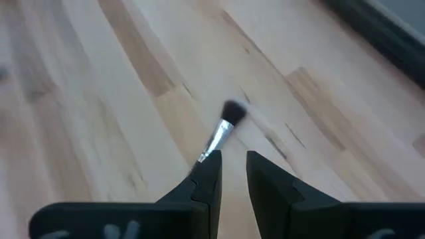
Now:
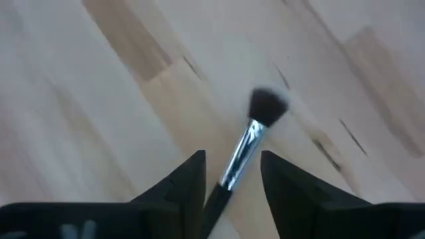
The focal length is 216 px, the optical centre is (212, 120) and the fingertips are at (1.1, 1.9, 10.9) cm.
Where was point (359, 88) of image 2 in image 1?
[297, 103]
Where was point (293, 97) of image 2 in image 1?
[252, 108]
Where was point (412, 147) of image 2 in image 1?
[337, 144]
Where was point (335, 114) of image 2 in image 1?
[281, 118]
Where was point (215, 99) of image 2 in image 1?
[200, 108]
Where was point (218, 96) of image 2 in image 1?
[203, 106]
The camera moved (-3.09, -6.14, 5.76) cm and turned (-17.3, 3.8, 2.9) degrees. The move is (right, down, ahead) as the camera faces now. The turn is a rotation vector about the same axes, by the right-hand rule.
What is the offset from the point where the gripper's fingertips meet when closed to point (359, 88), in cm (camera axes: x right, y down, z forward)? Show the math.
Same point in image 1: (297, 103)
Lens distortion: small
With the camera's turn undone = (297, 103) rotated by (17.3, -3.8, -2.9) degrees = (284, 31)
Disparity in x = 284 - 359 = -75 px
Pixels from centre = 284 - 212 = 72 px
Depth = (focal length * move right - pixels from centre * move ahead) / disparity = (216 * (-3.09) - 72 * 5.76) / (-75) = (-667.44 - 414.72) / (-75) = -1082.16 / (-75) = 14.4 cm
Right of the camera = (x - centre x) * depth / focal length = (359 - 212) * 14.4 / 216 = 9.8 cm
Down from the camera = (y - centre y) * depth / focal length = (88 - 120) * 14.4 / 216 = -2.1 cm
From the fingertips = (right, down, depth) - fingertips = (9.8, -2.1, 14.4) - (1.1, 1.9, 10.9) = (8.7, -4.0, 3.5) cm
Is that point where the fingertips would close? no
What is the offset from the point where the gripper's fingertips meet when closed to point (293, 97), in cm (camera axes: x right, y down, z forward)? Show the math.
Same point in image 1: (252, 108)
Lens distortion: small
With the camera's turn undone = (252, 108) rotated by (17.3, -3.8, -2.9) degrees = (237, 38)
Disparity in y = 38 - 97 = -59 px
Pixels from centre = 38 - 120 = -82 px
Depth = (focal length * move down - pixels from centre * move ahead) / disparity = (216 * (-6.14) - (-82) * 5.76) / (-59) = (-1326.24 - (-472.32)) / (-59) = -853.92 / (-59) = 14.5 cm
Right of the camera = (x - centre x) * depth / focal length = (293 - 212) * 14.5 / 216 = 5.4 cm
Down from the camera = (y - centre y) * depth / focal length = (97 - 120) * 14.5 / 216 = -1.5 cm
From the fingertips = (right, down, depth) - fingertips = (5.4, -1.5, 14.5) - (1.1, 1.9, 10.9) = (4.3, -3.4, 3.6) cm
Is that point where the fingertips would close? no
